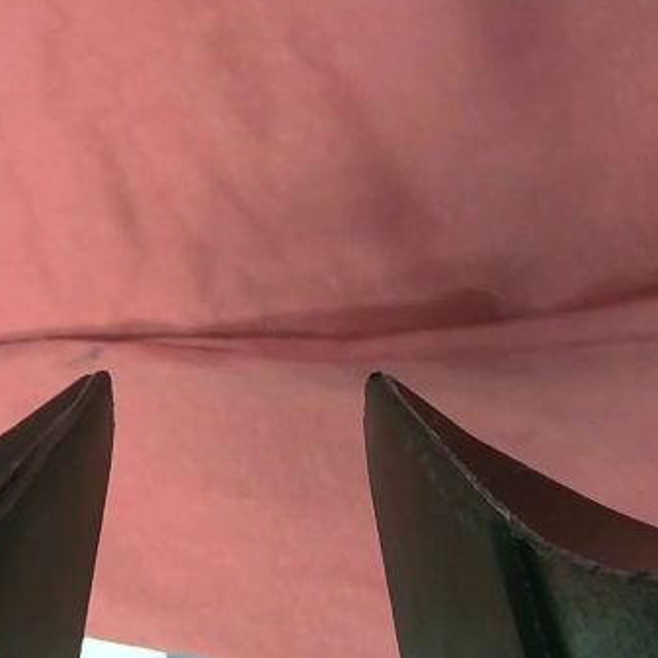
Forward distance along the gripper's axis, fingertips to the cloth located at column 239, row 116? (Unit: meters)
Around 0.062 meters forward.
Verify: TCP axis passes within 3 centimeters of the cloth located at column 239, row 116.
Yes.
